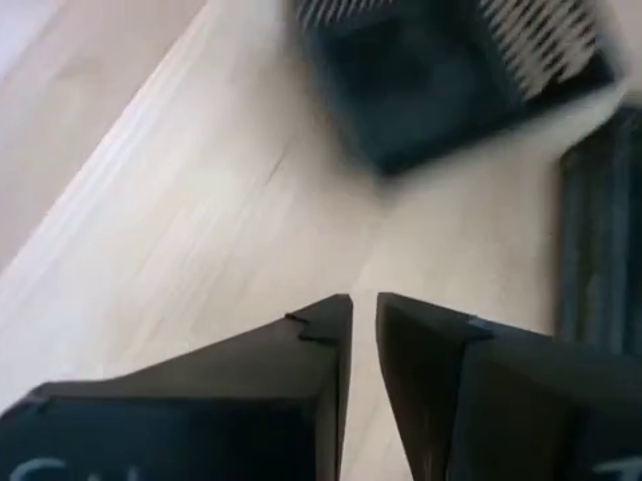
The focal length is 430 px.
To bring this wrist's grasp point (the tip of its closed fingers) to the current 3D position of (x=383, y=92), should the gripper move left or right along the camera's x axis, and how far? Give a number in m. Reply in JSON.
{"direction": "right", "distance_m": 0.032}

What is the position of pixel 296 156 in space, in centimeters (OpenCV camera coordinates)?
(-1.5, -5.1, 26.7)

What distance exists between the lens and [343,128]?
26.3cm

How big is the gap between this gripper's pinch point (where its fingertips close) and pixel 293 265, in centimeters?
15.0

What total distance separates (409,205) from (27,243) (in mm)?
221

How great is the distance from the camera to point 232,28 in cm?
26.8

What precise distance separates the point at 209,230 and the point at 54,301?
8.4 centimetres

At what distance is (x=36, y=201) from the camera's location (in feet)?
0.71

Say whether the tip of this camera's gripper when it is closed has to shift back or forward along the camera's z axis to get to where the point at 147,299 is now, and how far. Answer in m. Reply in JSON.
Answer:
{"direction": "forward", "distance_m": 0.118}

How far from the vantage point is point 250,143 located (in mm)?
260

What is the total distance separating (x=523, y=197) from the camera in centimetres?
32.7

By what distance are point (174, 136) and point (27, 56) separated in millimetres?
84

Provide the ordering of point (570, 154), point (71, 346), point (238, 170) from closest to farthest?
point (71, 346)
point (238, 170)
point (570, 154)

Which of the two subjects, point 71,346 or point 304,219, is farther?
point 304,219

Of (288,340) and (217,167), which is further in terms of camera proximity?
(217,167)

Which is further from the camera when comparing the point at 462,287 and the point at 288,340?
the point at 462,287

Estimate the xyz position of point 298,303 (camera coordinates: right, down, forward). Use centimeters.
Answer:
(-1.3, 3.7, 25.5)

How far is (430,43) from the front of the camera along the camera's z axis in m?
0.31

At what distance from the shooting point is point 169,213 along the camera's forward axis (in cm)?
23.8

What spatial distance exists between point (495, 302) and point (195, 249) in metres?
0.21

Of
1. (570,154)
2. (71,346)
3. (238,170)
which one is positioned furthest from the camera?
(570,154)

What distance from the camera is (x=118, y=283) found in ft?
0.74

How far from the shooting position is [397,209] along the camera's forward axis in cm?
28.8

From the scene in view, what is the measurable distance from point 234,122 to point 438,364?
0.22m

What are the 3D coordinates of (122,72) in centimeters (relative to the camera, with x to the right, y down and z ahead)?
(-11.1, -9.4, 24.1)

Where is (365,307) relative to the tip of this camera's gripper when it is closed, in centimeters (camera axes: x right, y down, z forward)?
(1.8, 2.2, 15.9)

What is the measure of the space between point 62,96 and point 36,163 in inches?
1.54
